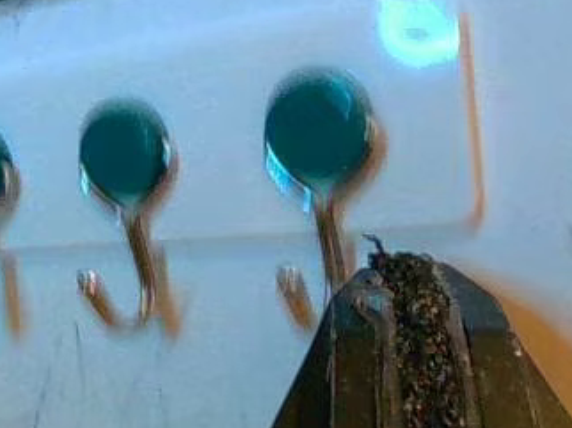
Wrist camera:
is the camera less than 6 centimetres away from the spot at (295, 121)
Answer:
no
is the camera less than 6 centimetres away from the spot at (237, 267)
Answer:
no
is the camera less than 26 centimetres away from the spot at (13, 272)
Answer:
yes
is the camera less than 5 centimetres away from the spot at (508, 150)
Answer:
no
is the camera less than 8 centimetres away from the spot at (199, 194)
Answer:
no
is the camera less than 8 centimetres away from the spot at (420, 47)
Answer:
no
